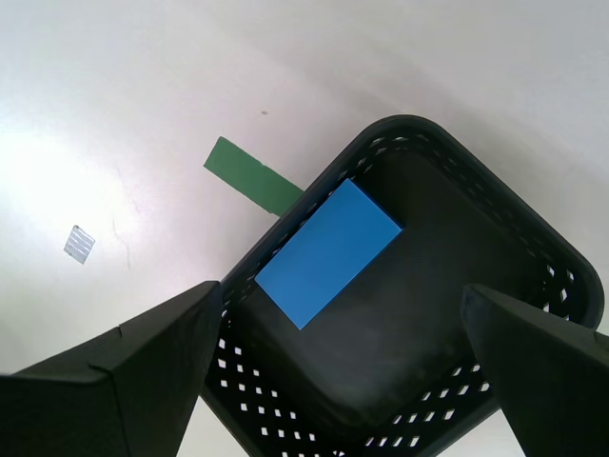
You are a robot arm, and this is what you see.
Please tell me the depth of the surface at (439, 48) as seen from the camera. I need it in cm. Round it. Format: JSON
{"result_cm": 21}
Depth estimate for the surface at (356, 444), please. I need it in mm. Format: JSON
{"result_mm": 229}
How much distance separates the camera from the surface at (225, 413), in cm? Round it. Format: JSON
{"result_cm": 20}
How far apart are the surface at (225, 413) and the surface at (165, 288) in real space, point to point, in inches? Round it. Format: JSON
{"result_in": 4}
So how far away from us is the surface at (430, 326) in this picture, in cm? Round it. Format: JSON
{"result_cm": 22}
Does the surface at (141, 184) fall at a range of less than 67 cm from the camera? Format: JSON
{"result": true}
